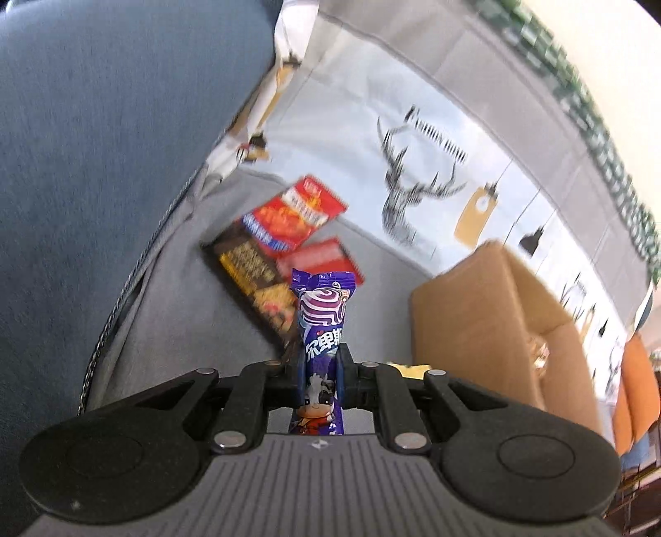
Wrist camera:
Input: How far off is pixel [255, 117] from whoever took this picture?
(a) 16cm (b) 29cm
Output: b
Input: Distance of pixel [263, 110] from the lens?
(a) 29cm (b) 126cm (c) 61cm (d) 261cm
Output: a
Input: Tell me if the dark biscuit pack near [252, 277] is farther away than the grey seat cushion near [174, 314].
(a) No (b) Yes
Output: b
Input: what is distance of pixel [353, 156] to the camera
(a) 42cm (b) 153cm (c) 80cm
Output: a
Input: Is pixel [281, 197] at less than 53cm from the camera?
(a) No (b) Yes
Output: b
